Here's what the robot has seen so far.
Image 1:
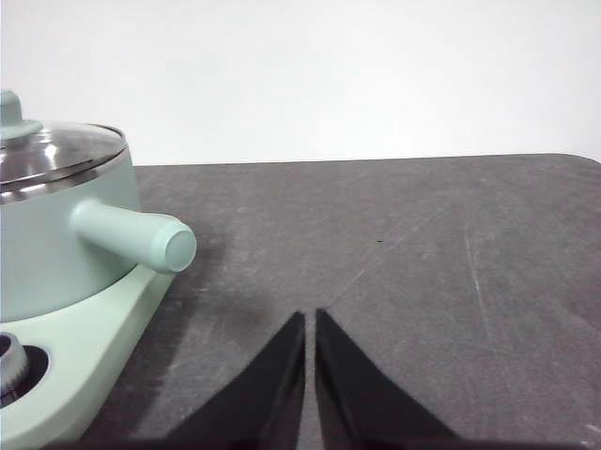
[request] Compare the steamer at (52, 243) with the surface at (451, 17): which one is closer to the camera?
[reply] The steamer at (52, 243) is the nearer one.
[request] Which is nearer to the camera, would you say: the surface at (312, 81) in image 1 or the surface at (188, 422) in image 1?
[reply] It's the surface at (188, 422) in image 1.
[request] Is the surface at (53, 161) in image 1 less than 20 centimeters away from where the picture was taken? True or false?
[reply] false
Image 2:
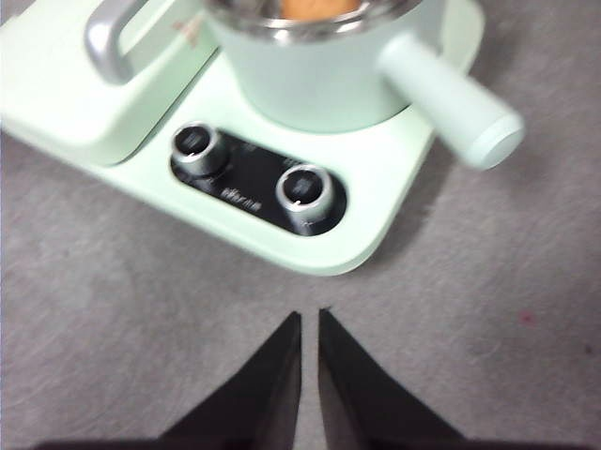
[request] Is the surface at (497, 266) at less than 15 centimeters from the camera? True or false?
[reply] false
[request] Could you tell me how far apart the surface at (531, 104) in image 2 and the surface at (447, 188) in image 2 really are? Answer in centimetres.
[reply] Around 10.4 centimeters.
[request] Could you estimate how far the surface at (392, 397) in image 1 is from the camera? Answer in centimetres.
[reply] It's 7.7 centimeters away.
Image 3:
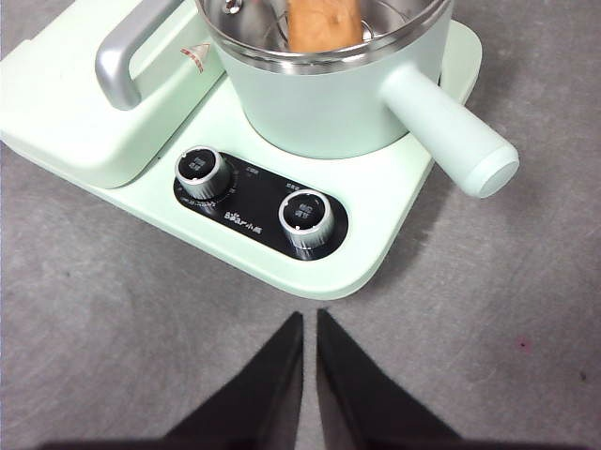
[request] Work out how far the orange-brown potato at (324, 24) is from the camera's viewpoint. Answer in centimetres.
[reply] I'd estimate 25.9 centimeters.
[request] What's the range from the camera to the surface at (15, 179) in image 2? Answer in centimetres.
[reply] Roughly 40.0 centimeters.
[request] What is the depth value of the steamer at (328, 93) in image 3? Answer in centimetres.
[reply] About 24.4 centimeters from the camera.
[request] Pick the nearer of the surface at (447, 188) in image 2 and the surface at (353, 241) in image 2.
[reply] Pretty sure it's the surface at (353, 241) in image 2.
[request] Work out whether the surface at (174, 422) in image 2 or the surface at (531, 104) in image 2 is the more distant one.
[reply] That would be the surface at (531, 104) in image 2.
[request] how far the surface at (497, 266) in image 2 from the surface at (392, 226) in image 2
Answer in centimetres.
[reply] Around 7.7 centimeters, point to point.
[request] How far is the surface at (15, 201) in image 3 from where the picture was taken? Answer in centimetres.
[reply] Looks like 40.4 centimeters.
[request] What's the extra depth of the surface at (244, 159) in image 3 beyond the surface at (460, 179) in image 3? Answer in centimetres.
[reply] 9.7 centimeters more distance.
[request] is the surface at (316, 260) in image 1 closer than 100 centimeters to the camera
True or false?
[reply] true
